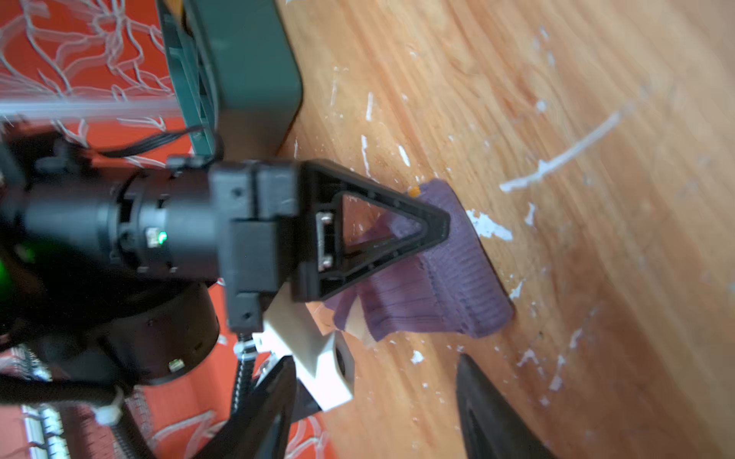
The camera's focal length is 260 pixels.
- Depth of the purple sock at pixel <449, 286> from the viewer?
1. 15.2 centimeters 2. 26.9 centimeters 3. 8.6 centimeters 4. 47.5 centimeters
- 1
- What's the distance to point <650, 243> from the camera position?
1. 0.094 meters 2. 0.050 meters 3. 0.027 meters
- 1
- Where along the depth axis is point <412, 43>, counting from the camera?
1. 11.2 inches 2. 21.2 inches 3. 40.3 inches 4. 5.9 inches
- 4
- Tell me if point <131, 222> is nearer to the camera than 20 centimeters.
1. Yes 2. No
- 1
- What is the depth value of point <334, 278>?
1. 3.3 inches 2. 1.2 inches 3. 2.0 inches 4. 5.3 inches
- 4
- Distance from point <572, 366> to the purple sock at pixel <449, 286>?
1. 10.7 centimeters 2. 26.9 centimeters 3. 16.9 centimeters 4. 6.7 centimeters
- 4
